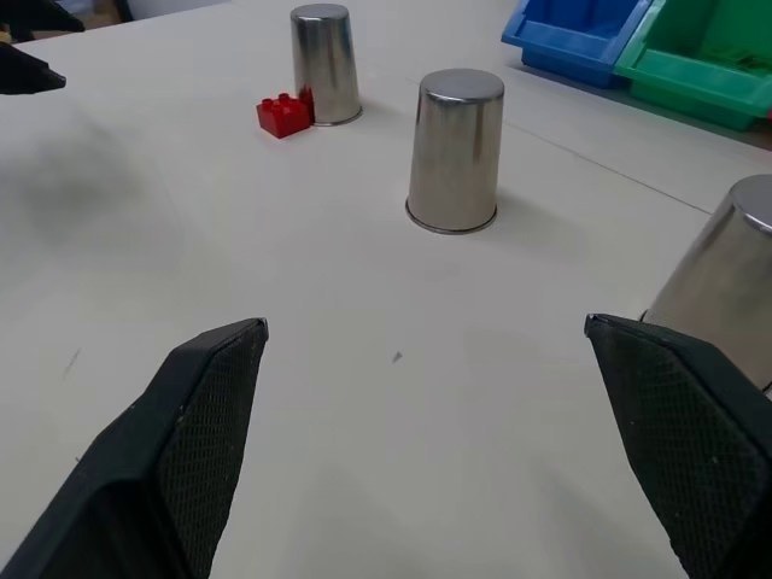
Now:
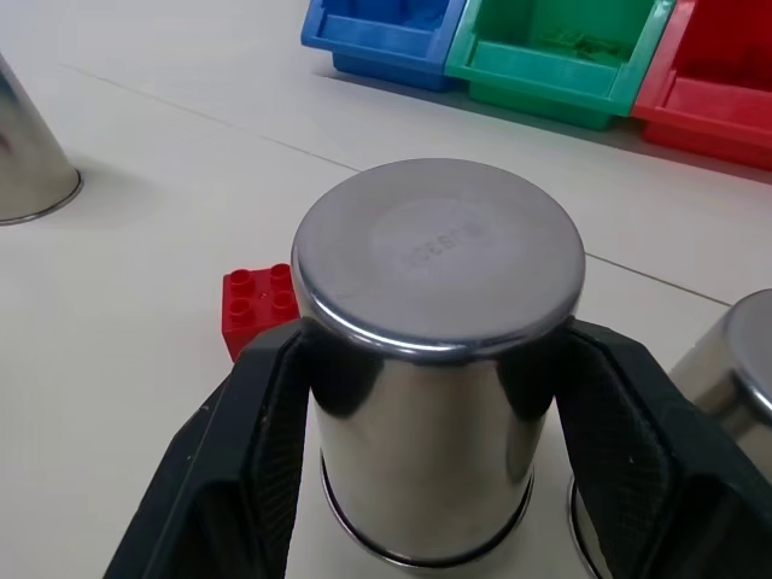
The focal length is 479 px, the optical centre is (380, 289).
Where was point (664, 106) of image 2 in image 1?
out of view
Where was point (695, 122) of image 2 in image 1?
out of view
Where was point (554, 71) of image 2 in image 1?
[706, 77]
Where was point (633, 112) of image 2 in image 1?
[770, 115]
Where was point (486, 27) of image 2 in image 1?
[656, 38]
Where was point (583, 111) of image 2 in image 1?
[727, 112]
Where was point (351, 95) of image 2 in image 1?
[532, 83]
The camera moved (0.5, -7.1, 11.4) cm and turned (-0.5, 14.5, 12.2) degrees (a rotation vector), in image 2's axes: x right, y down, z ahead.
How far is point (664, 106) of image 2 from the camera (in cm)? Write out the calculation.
Same point in image 1: out of view, so can't triangulate
Estimated depth ≈ 27.1 cm
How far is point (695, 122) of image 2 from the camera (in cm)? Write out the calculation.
Same point in image 1: out of view, so can't triangulate
Estimated depth ≈ 26.6 cm
